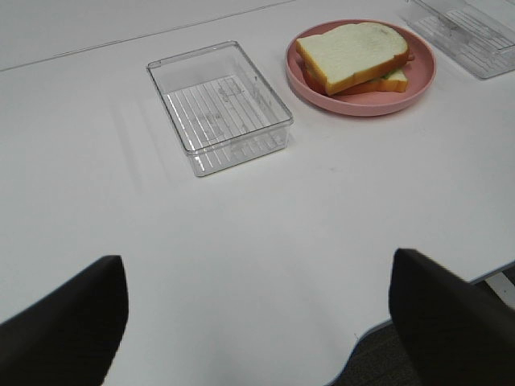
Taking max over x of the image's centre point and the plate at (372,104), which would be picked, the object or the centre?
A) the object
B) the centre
A
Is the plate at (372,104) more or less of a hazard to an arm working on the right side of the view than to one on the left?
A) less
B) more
B
